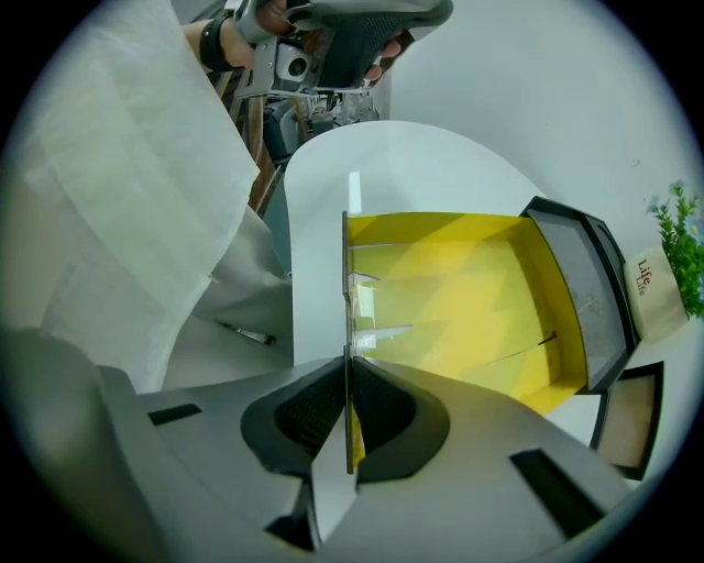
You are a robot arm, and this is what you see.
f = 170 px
Can you tell how far the point at x=336, y=202 is from the camera? Use centimeters. Leave out the unit. -> 23.6
Depth estimate for the point at x=460, y=177, please. Use centimeters. Leave out the unit. -> 25.4
Please tell me the depth of the point at x=448, y=232 as seen from the camera. Use centimeters. Leave out the unit. -> 16.8
distance from the point at x=496, y=323 to the point at x=460, y=177? Use centimeters. Leave out the unit. -> 26.7
The point at x=320, y=266 vs the point at x=443, y=279: how much deeper into the scene is the first? Use centimeters. Leave out the unit. -> 2.8
What's the camera depth reading for the point at x=496, y=323? Use centimeters. Leave out the unit. -> 14.5
Can you tell how far the point at x=299, y=301 is from the camera? Use centimeters. Leave out the unit. -> 17.2
